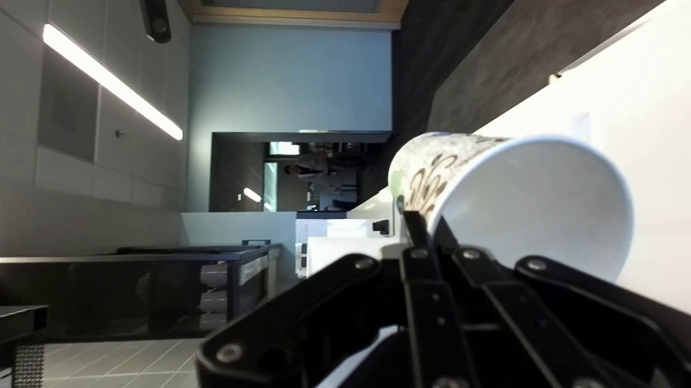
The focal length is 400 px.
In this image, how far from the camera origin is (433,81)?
4.17 meters

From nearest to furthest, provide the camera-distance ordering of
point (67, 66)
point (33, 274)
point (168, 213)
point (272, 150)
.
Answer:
point (33, 274) → point (67, 66) → point (168, 213) → point (272, 150)

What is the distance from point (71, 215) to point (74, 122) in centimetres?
85.1

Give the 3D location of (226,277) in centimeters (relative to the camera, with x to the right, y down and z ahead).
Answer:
(-50.6, 33.8, 163.8)

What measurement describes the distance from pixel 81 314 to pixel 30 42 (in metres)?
1.65

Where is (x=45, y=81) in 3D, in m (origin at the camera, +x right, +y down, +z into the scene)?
(-1.780, -0.675, 2.329)

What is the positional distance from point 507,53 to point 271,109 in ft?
10.68

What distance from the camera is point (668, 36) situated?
36.2 cm

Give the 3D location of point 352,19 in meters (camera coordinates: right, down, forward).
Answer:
(0.048, -2.419, 5.412)

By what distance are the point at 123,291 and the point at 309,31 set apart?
4.56 m

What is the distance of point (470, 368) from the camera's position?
72 millimetres

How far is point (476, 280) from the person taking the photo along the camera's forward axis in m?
0.11

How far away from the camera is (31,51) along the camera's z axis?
222.2 cm

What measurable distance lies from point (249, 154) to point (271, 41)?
70.55 inches

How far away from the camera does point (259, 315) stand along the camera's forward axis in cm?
9.6

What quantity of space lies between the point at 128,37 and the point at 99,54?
535 millimetres

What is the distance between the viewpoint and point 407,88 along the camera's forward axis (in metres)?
5.16

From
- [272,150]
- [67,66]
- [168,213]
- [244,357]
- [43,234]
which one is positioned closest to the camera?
[244,357]

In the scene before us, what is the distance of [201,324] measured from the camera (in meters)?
1.63

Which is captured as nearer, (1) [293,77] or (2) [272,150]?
(1) [293,77]

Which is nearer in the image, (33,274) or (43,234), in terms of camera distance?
(33,274)

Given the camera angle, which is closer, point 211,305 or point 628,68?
point 628,68

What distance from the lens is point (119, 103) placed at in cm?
314.7
